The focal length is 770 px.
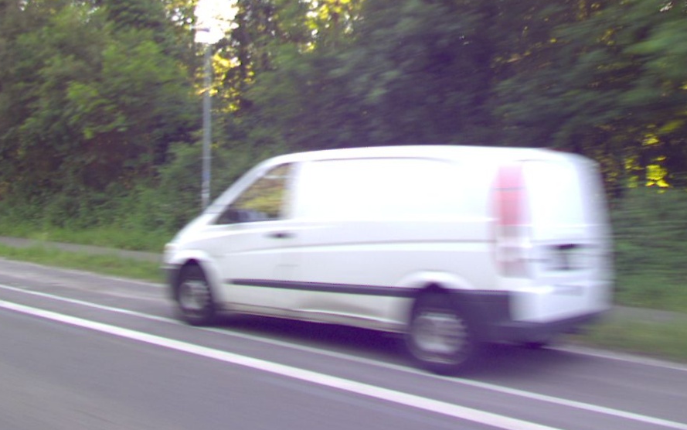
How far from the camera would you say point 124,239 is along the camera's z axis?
66.0 ft

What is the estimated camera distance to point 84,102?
70.1 ft

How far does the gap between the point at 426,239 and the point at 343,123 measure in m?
11.0

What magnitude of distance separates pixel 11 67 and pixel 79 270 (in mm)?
12768

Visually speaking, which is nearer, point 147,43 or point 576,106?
point 576,106

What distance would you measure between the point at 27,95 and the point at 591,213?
22136 millimetres

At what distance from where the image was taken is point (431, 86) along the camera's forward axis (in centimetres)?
1745

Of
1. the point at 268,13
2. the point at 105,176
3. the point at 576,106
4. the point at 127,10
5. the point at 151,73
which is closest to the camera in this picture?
the point at 576,106

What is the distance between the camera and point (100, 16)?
24.3 m

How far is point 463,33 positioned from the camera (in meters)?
16.4

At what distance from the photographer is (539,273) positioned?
20.0 ft

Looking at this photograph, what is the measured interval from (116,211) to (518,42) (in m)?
12.8

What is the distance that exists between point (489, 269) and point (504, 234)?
0.31m

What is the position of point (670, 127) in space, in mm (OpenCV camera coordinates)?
(6796, -1776, 15871)

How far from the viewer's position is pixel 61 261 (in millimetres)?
15758

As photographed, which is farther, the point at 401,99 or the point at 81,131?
the point at 81,131

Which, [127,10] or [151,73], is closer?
[151,73]

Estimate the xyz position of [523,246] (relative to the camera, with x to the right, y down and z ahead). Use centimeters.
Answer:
(140, 23, 600)

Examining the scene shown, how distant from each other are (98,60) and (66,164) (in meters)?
5.62

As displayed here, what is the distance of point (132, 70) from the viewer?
70.6 feet

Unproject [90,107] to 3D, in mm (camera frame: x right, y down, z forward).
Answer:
(-7155, -2978, 21795)

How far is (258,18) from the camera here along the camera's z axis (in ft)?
108

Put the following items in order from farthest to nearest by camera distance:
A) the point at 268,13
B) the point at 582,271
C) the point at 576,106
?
1. the point at 268,13
2. the point at 576,106
3. the point at 582,271
